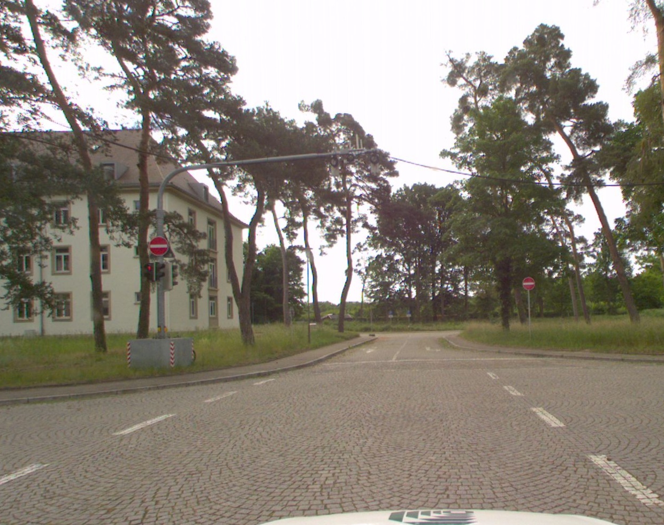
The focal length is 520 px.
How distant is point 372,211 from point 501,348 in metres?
27.0

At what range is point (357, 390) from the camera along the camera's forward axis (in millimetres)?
10677

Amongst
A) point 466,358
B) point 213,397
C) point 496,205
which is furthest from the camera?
point 496,205

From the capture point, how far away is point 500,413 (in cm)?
748

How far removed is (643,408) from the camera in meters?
7.21

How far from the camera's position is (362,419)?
25.1ft

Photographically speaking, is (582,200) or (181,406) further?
(582,200)

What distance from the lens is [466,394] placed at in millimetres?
9662

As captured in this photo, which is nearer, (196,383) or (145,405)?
(145,405)

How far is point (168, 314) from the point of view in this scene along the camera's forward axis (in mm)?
42020

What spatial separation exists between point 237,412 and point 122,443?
2.13m

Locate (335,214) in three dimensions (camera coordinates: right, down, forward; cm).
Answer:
(78, -466, 5361)

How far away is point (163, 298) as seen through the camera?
4214cm

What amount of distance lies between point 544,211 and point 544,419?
22.1 metres

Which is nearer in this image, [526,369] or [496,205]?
[526,369]

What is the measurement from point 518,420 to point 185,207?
42.4m

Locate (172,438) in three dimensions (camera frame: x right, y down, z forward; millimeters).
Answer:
(-2047, 2317, 7199)

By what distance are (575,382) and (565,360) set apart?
20.6 feet

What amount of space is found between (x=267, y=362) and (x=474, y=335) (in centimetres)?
1745

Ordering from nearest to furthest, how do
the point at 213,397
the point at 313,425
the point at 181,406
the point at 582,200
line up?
the point at 313,425, the point at 181,406, the point at 213,397, the point at 582,200

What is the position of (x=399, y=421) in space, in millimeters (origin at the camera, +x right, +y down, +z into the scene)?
(1022, 2293, 7354)

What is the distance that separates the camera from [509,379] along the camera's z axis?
38.9 ft

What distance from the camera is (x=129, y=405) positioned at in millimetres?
10847
